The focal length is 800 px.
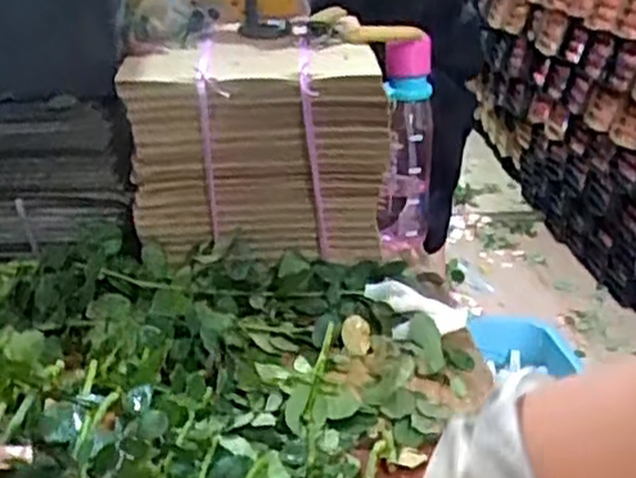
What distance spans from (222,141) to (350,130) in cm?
13.9

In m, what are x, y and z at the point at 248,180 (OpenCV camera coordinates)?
(-0.078, -0.066, 0.896)

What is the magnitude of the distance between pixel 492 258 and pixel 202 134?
7.041 feet

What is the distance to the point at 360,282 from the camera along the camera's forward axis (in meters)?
0.94

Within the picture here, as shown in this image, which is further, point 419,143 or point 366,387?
point 419,143

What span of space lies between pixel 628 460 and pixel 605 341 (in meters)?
2.27

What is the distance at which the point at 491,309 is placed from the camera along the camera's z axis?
263.8 cm

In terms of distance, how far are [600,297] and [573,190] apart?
41.0 cm

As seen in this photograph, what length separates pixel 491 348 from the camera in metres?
1.78

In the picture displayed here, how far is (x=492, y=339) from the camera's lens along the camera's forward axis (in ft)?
5.84

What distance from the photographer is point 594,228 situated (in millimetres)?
2759

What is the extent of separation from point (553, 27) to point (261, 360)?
2.15 metres

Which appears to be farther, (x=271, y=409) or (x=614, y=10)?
(x=614, y=10)

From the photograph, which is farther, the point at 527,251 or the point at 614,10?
the point at 527,251

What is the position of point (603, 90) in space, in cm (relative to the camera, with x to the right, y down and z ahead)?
(85.2, -44.4, 247.0)

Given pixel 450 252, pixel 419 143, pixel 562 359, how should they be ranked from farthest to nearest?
pixel 450 252, pixel 562 359, pixel 419 143

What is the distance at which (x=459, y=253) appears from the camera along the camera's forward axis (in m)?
2.89

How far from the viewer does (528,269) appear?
109.82 inches

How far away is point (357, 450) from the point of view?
0.75 metres

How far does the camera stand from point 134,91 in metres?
0.82

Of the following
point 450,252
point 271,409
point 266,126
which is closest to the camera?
point 271,409

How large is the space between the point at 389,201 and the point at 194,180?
329mm

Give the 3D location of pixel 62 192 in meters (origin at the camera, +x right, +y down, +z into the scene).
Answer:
(-0.295, -0.054, 0.903)
